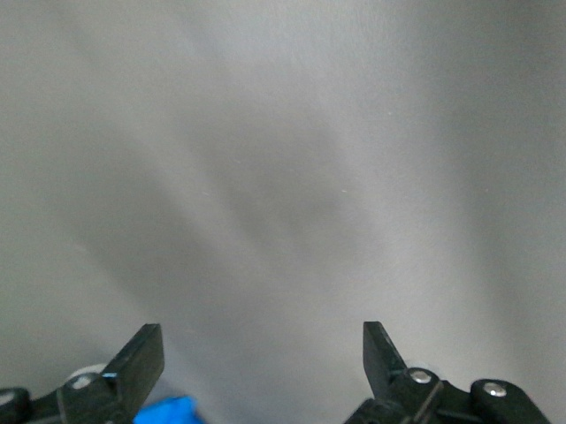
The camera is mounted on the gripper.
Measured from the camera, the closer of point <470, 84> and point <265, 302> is point <470, 84>.
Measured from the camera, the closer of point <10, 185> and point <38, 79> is point <38, 79>.
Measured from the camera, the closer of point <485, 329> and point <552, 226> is point <552, 226>.
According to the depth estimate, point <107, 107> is 12.0 inches from the camera.
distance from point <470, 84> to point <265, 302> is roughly 11.5 inches
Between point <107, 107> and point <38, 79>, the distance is 2.4 inches.
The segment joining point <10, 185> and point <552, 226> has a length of 21.3 inches.
